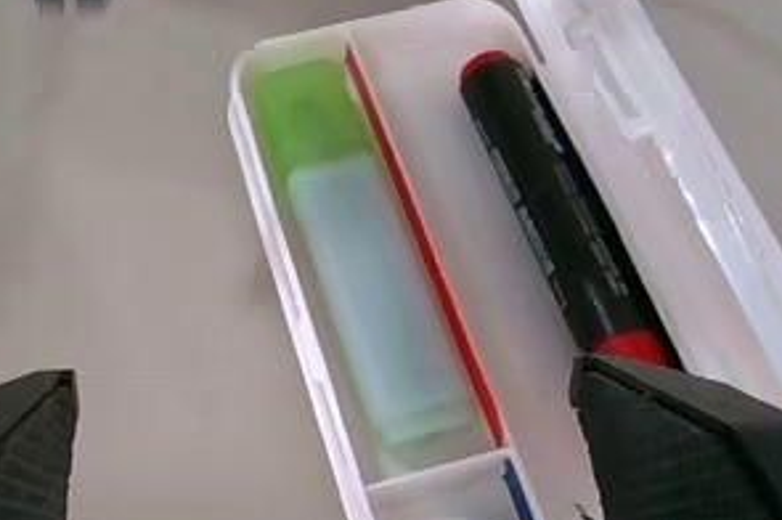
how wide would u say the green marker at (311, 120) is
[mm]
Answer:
29 mm
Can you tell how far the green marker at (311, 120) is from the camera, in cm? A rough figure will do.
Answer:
31 cm
